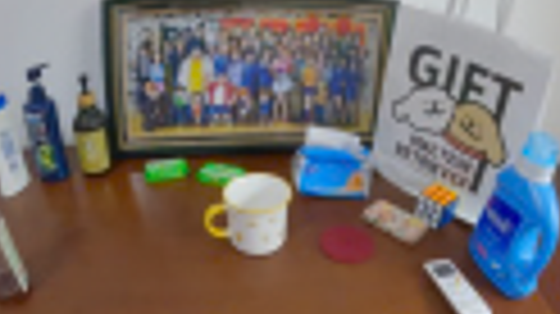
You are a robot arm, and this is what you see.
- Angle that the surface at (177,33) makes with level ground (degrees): 78°
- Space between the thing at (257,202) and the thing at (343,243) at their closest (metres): 0.06m
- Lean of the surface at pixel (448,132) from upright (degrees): 2°
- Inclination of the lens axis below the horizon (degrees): 30°
